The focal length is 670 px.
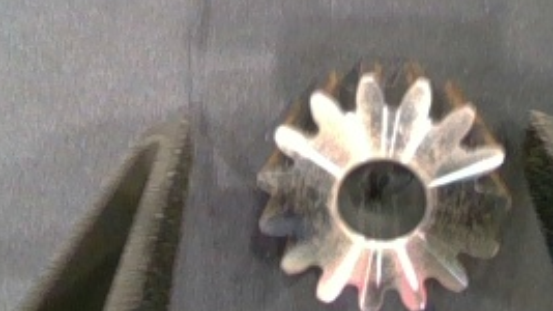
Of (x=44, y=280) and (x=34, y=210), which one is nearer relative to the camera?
(x=44, y=280)

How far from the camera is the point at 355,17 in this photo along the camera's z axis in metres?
0.127

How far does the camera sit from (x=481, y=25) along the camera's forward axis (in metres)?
0.124

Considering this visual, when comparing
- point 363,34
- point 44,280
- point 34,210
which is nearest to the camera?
point 44,280

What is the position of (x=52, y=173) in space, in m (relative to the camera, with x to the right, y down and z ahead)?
(-0.048, 0.004, 0.146)

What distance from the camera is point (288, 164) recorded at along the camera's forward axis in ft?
0.377

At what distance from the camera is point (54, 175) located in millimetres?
146

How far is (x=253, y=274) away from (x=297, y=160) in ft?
0.138

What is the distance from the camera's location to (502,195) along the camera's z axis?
109 millimetres

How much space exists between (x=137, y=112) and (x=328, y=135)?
0.047 metres

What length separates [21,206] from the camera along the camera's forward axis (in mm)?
149

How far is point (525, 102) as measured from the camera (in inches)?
4.99

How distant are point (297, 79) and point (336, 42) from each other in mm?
11

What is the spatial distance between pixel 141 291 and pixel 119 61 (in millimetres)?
66

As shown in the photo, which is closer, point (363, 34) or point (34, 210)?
point (363, 34)

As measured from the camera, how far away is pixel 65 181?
0.146 m

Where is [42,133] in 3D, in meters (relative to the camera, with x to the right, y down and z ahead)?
(-0.049, -0.005, 0.143)

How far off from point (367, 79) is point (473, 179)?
2.4 centimetres

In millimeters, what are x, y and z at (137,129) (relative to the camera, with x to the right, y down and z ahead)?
(-29, -5, 140)

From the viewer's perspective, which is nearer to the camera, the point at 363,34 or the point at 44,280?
the point at 44,280

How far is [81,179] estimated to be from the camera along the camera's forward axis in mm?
145

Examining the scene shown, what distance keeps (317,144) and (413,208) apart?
0.062ft

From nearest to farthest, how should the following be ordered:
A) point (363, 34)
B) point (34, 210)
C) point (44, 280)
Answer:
point (44, 280) → point (363, 34) → point (34, 210)
